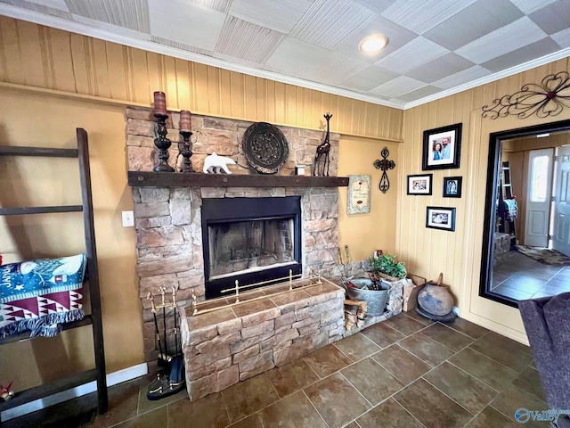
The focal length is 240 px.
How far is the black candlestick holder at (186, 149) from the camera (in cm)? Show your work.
Opposite edges: (185, 131), (186, 172)
Real size ≈ 32.6 cm
Size in the image = sqrt((186 - 185)^2 + (172 - 131)^2) = 41 px
Distance = focal length * real size / size in the image = 240 * 32.6 / 41 = 190.8 cm
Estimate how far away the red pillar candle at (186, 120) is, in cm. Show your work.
Opposite edges: (185, 110), (185, 131)
Real size ≈ 16.5 cm
Size in the image = 131 - 110 = 21 px
Distance = focal length * real size / size in the image = 240 * 16.5 / 21 = 188.6 cm
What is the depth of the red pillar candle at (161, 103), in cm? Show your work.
Opposite edges: (160, 90), (161, 115)
Real size ≈ 17.9 cm
Size in the image = sqrt((161 - 160)^2 + (115 - 90)^2) = 25 px
Distance = focal length * real size / size in the image = 240 * 17.9 / 25 = 171.8 cm
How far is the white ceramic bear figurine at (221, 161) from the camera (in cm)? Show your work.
Opposite edges: (203, 162), (236, 163)
Real size ≈ 26.8 cm
Size in the image = sqrt((236 - 203)^2 + (163 - 162)^2) = 33 px
Distance = focal length * real size / size in the image = 240 * 26.8 / 33 = 194.9 cm
